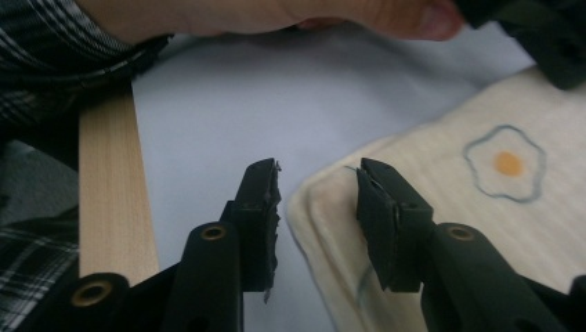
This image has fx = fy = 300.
The real-world distance between the plaid sleeve at (55, 42) and the spot at pixel (62, 248) is approximately 16.5 cm.
The difference in camera distance, the spot at pixel (62, 248) minus the spot at pixel (107, 252), is 9.2 cm.
Seen from the camera, the plaid sleeve at (55, 42) lies at a depth of 14.1 cm.
The distance between the lens and the spot at pixel (293, 235) is 12.4 cm.
Between the spot at pixel (462, 15) and the spot at pixel (162, 198), the one that lies farther from the camera is the spot at pixel (162, 198).
The distance from the camera to the spot at pixel (527, 25) comes out to 11.1 cm.
Judging by eye, the spot at pixel (561, 122) is 12.2 cm from the camera.
